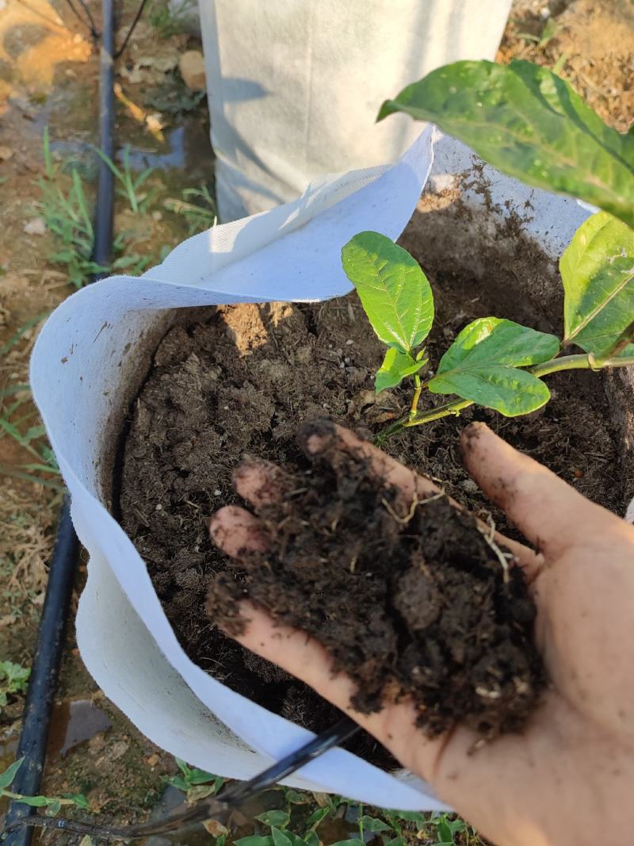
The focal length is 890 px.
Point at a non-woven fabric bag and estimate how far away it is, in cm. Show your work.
Location: (91, 427)
Edges: (173, 752), (228, 224)
Size in the image = √((228 − 173)² + (752 − 224)²) = 531 px
Physical size ≈ 25.5 cm
Distance from the camera = focal length × physical size / size in the image = 890 × 25.5 / 531 = 42.7 cm
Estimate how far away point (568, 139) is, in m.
0.321
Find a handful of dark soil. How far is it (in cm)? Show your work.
Location: (393, 594)
Edges: (261, 507), (537, 695)
Size in the image = √((537 − 261)² + (695 − 507)²) = 334 px
Physical size ≈ 14.1 cm
Distance from the camera = focal length × physical size / size in the image = 890 × 14.1 / 334 = 37.6 cm
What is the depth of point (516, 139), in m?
0.321
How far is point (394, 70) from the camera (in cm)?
51.6
